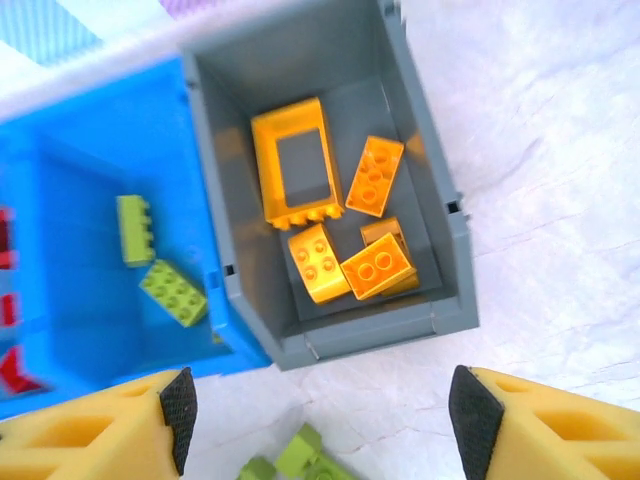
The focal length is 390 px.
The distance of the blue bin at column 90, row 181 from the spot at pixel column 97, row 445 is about 364 millimetres.
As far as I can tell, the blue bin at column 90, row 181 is 365 millimetres from the camera.
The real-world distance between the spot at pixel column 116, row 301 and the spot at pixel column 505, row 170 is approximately 363 millimetres.
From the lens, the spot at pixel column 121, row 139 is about 358 millimetres away.
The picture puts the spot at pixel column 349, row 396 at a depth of 336 millimetres.
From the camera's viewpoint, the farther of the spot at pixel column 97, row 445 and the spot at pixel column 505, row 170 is the spot at pixel column 505, row 170.
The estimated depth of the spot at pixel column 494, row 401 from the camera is 72 millimetres.
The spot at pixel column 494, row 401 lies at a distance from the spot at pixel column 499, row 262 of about 280 millimetres.
